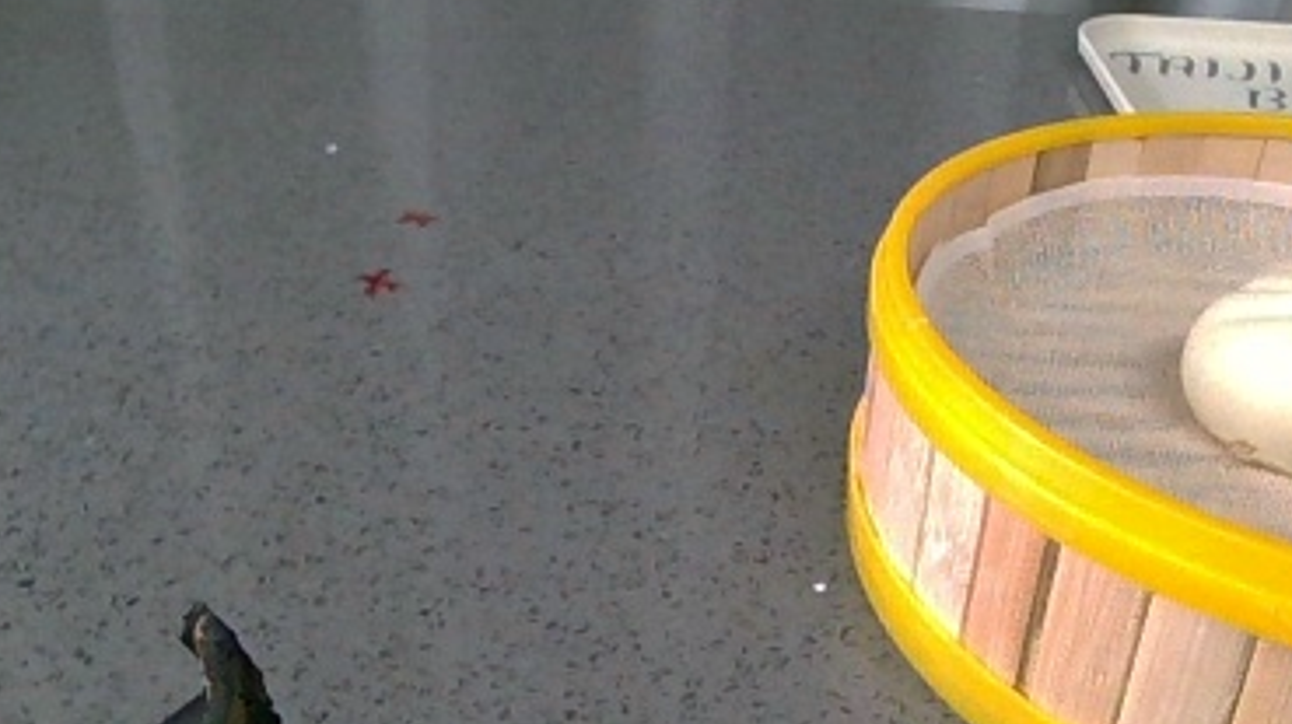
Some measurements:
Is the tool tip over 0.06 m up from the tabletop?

yes

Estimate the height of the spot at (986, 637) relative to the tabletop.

about 0.021 m

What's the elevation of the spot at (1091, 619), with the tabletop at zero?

about 0.039 m

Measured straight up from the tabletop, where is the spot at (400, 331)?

about 0.000 m

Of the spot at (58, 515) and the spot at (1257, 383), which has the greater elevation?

the spot at (1257, 383)

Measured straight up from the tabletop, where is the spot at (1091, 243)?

about 0.037 m

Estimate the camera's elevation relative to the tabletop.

about 0.193 m

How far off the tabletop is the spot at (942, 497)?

about 0.042 m

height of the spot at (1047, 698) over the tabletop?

about 0.017 m

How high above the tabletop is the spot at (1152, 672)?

about 0.035 m

